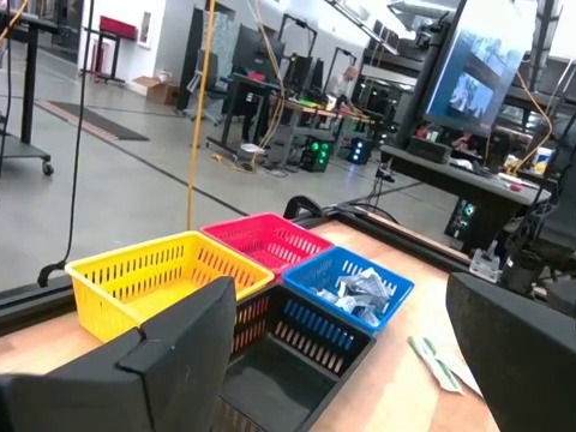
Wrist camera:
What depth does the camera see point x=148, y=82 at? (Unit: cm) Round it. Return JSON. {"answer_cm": 584}
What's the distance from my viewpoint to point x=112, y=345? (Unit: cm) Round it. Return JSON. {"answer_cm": 7}
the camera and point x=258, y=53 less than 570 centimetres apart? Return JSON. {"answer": true}
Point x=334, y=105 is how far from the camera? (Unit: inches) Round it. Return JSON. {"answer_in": 194}
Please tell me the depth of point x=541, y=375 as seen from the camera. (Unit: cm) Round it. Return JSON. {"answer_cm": 7}
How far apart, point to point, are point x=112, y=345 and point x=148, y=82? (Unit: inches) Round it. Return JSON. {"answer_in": 254}
